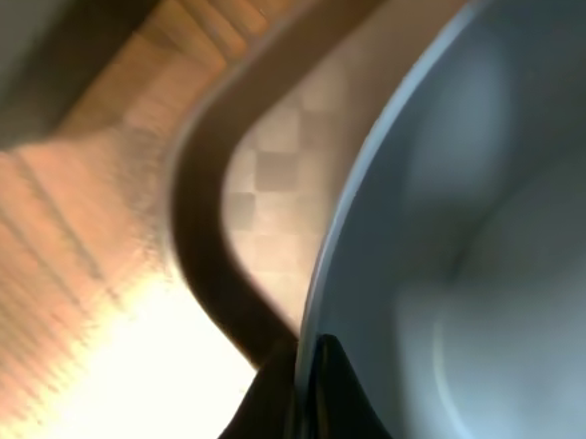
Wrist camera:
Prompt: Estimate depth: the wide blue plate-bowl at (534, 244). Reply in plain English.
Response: Around 117 millimetres.

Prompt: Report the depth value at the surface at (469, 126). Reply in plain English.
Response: 102 millimetres from the camera.

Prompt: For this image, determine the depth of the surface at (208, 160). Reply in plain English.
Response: About 130 millimetres.

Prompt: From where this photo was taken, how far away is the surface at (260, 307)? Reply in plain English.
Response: Roughly 137 millimetres from the viewpoint.

